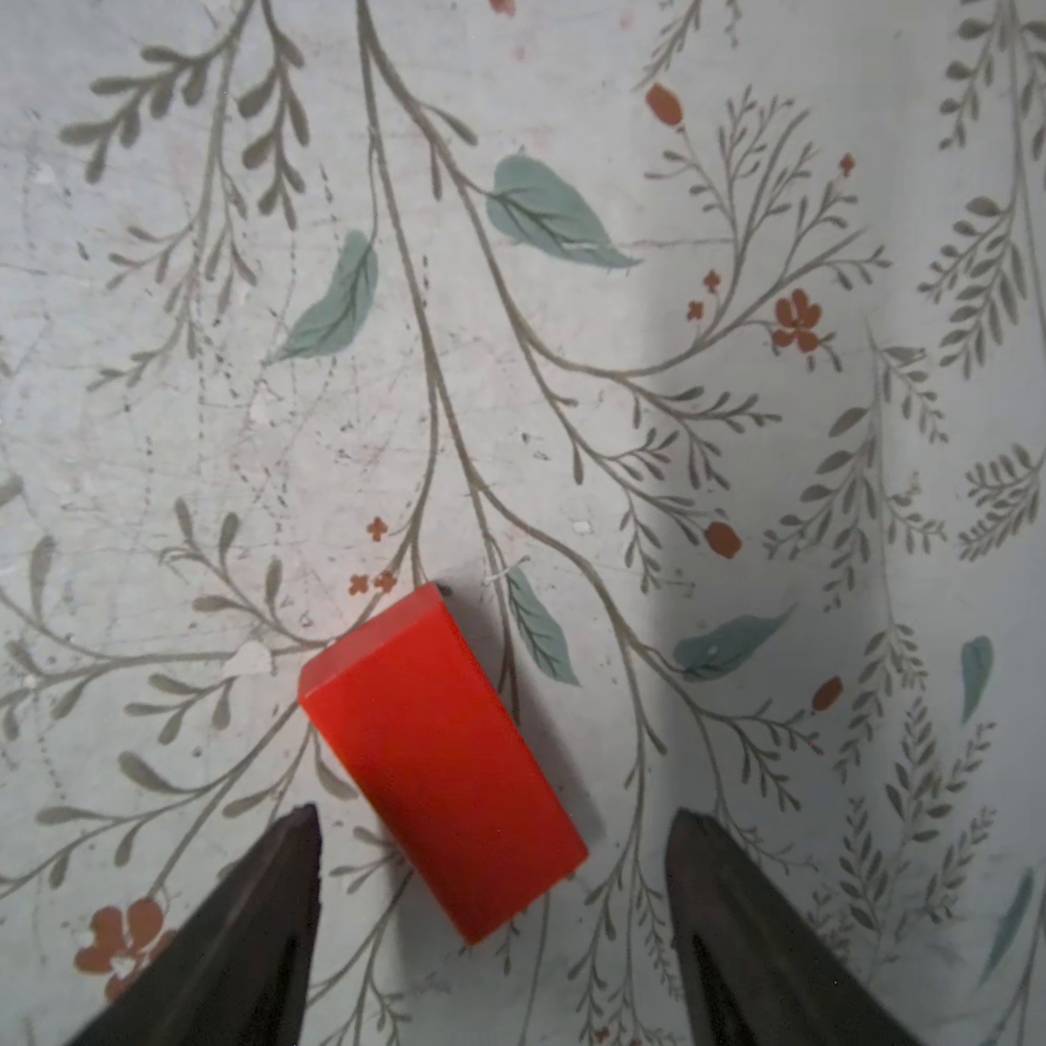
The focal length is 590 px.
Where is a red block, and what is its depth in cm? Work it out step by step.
Position in the image: (438, 760)
Edge pixels: (375, 813), (513, 721)
Size in pixels = √((513 − 375)² + (813 − 721)²) = 166 px
Real size ≈ 2.9 cm
Depth = focal length × real size / size in pixels = 590 × 2.9 / 166 = 10.3 cm
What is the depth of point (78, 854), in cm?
10.9
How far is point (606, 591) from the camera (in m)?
0.128
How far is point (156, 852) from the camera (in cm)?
11.3
